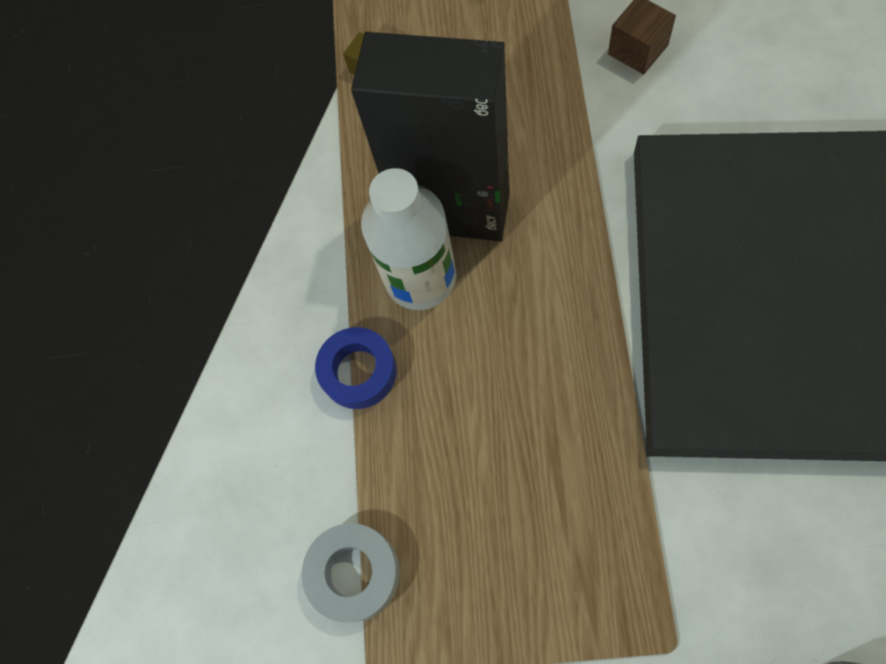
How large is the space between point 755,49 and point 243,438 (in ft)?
1.69

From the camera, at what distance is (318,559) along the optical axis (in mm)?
539

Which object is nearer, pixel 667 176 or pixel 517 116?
pixel 667 176

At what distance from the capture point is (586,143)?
64.4 centimetres

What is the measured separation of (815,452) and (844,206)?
0.18 m

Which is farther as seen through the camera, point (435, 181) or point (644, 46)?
point (644, 46)

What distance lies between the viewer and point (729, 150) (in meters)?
0.60

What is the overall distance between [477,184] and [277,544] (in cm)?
28.6

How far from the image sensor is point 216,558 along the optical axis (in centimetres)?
56.7

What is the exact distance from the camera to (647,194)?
1.960 feet

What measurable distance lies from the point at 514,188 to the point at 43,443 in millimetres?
1092

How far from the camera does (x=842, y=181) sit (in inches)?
23.07

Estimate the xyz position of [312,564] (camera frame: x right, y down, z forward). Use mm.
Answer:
(-87, 155, 538)

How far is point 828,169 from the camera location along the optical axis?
590mm

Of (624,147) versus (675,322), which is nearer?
(675,322)

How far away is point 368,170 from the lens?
25.79 inches

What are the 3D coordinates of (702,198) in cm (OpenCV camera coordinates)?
(19.1, -9.8, 59.2)

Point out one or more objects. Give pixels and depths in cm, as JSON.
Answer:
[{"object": "block", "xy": [641, 35], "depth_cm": 63.3}, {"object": "box", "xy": [440, 122], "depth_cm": 47.9}]
